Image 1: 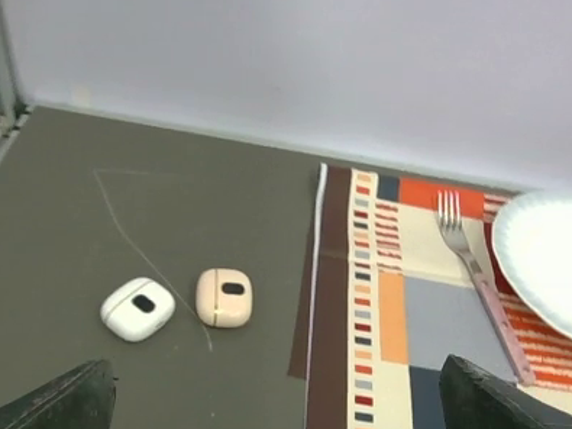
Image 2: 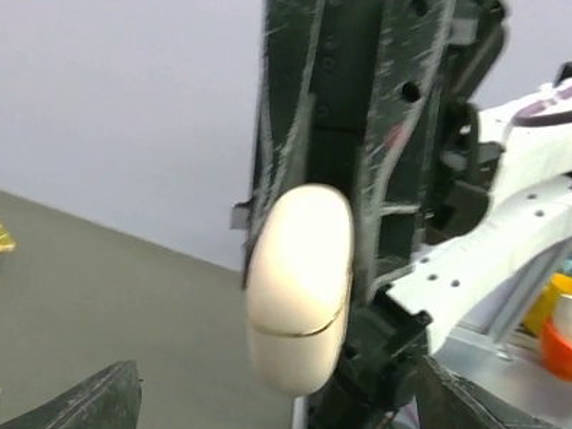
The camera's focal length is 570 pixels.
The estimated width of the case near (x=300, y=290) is 2.4 cm.
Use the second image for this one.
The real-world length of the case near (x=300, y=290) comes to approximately 5.4 cm.
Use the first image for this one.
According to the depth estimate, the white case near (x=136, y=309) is 43.2 cm from the camera.
